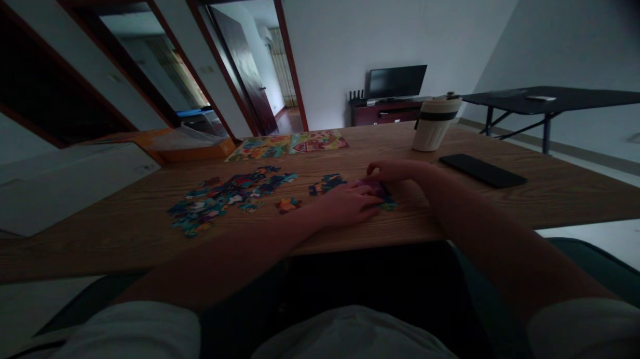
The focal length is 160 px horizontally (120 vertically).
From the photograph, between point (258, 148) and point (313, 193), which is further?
point (258, 148)

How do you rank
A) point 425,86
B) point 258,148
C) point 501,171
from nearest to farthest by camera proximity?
point 501,171
point 258,148
point 425,86

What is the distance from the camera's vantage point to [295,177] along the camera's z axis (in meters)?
0.46

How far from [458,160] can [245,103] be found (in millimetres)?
2847

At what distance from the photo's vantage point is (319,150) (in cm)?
61.8

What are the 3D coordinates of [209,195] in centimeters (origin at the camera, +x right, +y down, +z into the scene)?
(-27.8, 5.5, 42.4)

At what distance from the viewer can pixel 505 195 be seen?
31.9 cm

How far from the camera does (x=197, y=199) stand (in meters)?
0.42

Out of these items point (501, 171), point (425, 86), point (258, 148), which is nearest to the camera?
point (501, 171)

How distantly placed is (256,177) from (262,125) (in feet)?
9.66

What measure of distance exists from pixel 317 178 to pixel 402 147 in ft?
1.18

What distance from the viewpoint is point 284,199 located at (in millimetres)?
379

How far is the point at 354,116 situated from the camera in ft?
8.14

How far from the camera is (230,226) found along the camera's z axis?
30.8cm

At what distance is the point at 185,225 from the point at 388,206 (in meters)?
0.41

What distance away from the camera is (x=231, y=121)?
99.91 inches

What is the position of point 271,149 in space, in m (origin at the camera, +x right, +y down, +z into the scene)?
(-0.196, -0.163, 0.677)

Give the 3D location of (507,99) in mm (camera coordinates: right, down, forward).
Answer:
(1572, -889, 1321)

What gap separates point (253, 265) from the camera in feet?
0.76

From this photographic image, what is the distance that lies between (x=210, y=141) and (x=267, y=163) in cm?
26.6

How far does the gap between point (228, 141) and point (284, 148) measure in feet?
0.76
